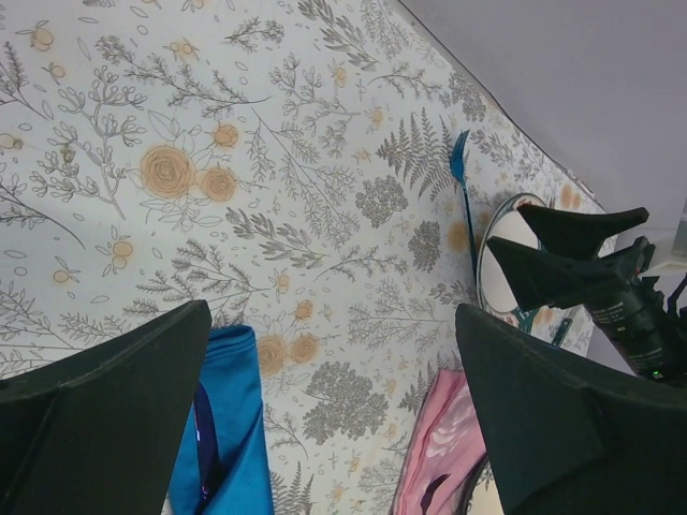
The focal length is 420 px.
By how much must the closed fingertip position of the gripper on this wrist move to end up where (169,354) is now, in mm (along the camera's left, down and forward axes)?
(44, 8, -34)

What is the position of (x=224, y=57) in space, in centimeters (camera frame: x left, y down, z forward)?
(8.7, -16.1, 32.9)

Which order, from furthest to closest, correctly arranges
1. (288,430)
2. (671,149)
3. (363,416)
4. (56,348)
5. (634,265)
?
(671,149) > (363,416) > (288,430) > (634,265) > (56,348)

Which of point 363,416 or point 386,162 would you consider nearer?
point 386,162

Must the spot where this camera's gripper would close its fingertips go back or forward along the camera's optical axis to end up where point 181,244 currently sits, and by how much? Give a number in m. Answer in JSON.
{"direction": "forward", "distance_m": 0.179}

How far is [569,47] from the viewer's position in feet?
1.410

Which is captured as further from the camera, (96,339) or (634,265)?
(634,265)

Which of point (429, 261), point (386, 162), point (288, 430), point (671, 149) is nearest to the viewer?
point (288, 430)

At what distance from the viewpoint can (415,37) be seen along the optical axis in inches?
17.64

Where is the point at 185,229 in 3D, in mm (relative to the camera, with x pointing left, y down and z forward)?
(117, -25, 328)

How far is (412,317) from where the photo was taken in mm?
503

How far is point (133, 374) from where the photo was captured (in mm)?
95

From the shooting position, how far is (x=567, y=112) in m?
0.544

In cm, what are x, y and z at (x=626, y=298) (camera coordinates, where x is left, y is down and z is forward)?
(-27.2, 3.5, 38.9)

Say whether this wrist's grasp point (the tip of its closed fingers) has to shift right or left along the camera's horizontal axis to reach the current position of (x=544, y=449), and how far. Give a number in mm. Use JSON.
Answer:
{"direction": "right", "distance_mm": 45}

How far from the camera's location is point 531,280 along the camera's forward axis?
412 mm

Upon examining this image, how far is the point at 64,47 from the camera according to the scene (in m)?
0.267

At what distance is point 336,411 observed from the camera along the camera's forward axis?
0.450 meters

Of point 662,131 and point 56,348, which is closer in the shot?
point 56,348

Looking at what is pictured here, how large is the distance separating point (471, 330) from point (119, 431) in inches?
3.94

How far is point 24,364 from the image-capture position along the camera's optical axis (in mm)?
276

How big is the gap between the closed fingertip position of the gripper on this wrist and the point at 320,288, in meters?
0.266

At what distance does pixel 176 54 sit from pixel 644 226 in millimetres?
933

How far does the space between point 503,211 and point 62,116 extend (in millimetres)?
501

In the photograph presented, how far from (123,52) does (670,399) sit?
34.1 cm

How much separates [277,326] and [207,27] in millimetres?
254
